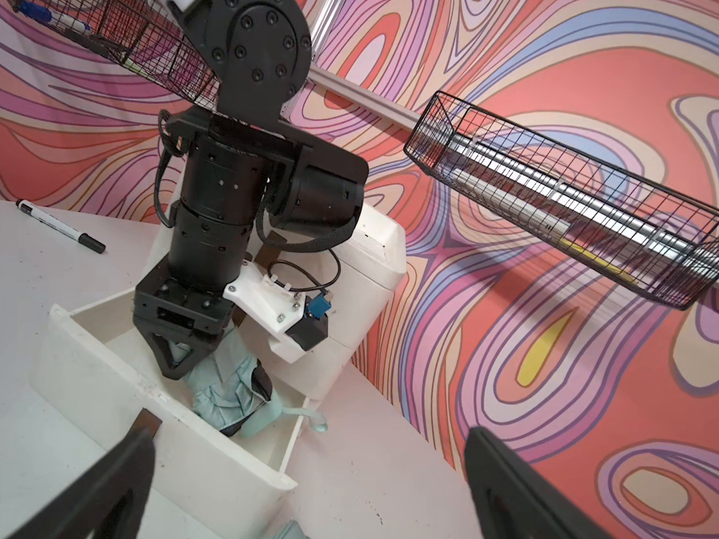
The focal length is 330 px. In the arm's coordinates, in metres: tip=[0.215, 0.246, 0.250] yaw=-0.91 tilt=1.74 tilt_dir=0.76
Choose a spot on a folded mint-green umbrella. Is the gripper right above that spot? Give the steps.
Folded mint-green umbrella: at (225, 386)
Going straight down, the gripper lands: below the picture
Gap right in the picture ~ -0.010 m
Gap up in the picture ~ 0.212 m
Picture right, in the arm's axes = (cos(yaw), sin(yaw)) = (cos(-0.91), sin(-0.91)) = (0.614, -0.790)
Picture up, in the arm's axes = (-sin(yaw), cos(yaw)) = (0.790, 0.614)
Move = gap right * picture right + gap up * picture up = -0.010 * (0.614, -0.790) + 0.212 * (0.790, 0.614) = (0.161, 0.138) m
New position = tip + move = (0.215, 0.246) + (0.161, 0.138) = (0.376, 0.384) m
Distance to move = sqrt(0.161**2 + 0.138**2) = 0.212 m
Lined up (within 0.02 m)? 0.212 >= 0.02, so no
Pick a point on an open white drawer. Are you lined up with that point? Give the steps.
Open white drawer: at (89, 361)
Going straight down, the gripper lands: below the picture
Gap right in the picture ~ -0.127 m
Gap up in the picture ~ 0.174 m
Picture right, in the arm's axes = (cos(yaw), sin(yaw)) = (cos(-0.91), sin(-0.91)) = (0.614, -0.790)
Picture up, in the arm's axes = (-sin(yaw), cos(yaw)) = (0.790, 0.614)
Move = gap right * picture right + gap up * picture up = -0.127 * (0.614, -0.790) + 0.174 * (0.790, 0.614) = (0.059, 0.207) m
New position = tip + move = (0.215, 0.246) + (0.059, 0.207) = (0.274, 0.453) m
Distance to move = sqrt(0.059**2 + 0.207**2) = 0.215 m
Lined up (within 0.02 m)? 0.215 >= 0.02, so no
